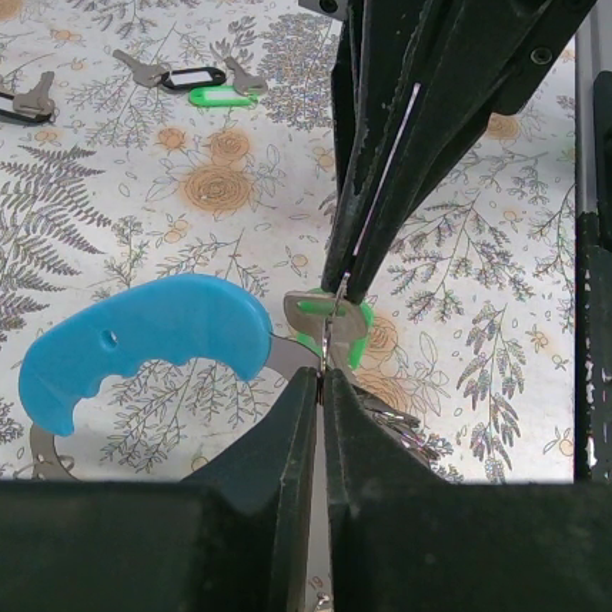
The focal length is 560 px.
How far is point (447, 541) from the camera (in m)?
0.032
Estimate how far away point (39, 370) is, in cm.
19.2
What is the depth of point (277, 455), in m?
0.088
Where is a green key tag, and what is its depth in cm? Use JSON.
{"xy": [211, 96], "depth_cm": 39.9}
